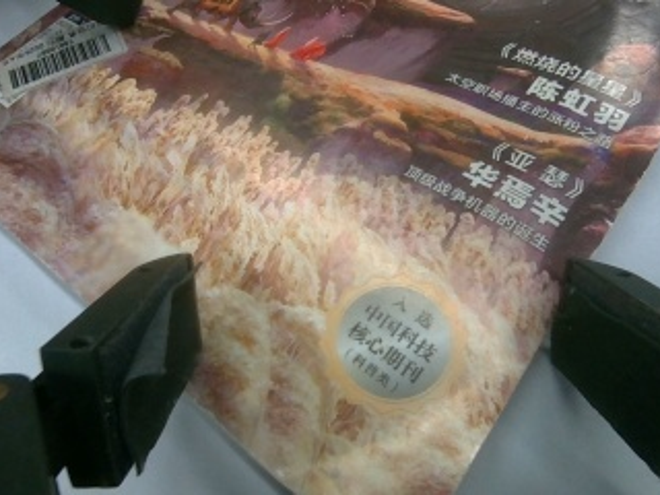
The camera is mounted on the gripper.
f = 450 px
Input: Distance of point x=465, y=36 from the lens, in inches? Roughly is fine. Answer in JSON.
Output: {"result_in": 5}
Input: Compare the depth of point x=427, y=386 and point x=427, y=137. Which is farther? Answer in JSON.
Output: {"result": "point x=427, y=137"}
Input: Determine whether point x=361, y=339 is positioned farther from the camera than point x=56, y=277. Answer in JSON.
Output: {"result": false}
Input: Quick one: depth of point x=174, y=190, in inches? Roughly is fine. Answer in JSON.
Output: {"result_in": 4}
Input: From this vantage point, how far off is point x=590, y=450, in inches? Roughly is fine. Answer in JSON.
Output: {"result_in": 4}
